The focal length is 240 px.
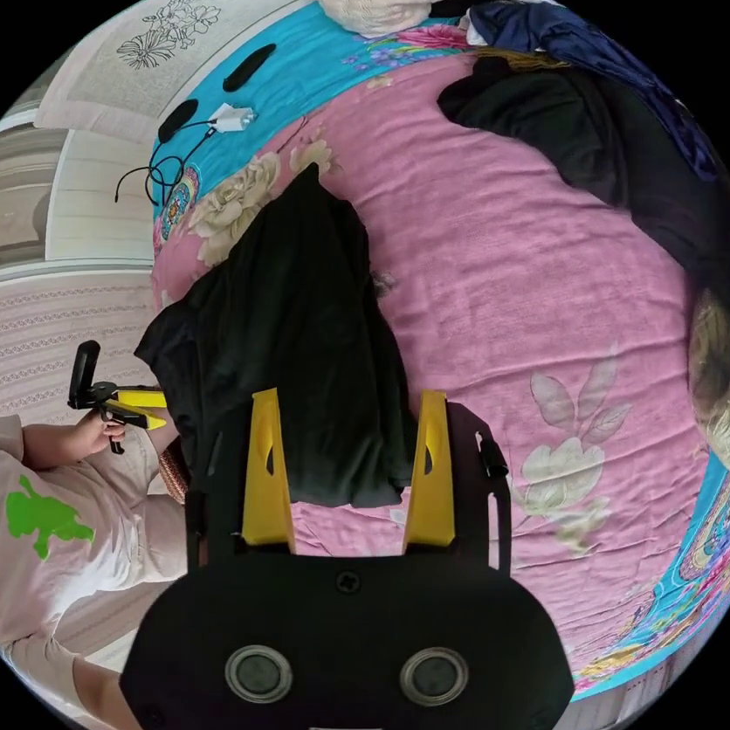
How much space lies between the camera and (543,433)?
0.165 metres

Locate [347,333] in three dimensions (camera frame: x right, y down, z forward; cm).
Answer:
(-1.3, -2.5, 19.1)

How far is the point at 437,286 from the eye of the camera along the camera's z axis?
193 mm

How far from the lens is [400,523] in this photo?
23.8 centimetres

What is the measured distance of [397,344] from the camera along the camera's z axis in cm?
21.4

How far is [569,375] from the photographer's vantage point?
0.506 feet

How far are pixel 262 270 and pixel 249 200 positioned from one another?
183 millimetres

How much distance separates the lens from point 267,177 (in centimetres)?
27.0

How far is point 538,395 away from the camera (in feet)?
0.547

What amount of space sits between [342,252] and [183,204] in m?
0.468

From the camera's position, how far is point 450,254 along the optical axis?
18.5cm

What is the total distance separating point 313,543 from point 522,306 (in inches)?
15.68

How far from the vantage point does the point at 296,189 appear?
0.645ft

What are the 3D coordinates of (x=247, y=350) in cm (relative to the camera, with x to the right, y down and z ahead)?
(-11.2, -1.5, 21.6)

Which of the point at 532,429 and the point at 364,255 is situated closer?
the point at 532,429

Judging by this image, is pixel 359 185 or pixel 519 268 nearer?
pixel 519 268

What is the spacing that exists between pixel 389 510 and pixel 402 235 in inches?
11.04

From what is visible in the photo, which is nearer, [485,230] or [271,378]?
[485,230]

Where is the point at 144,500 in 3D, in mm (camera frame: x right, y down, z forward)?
(-598, 353, 422)

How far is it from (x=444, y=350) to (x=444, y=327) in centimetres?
1.9

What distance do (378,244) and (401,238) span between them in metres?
0.022
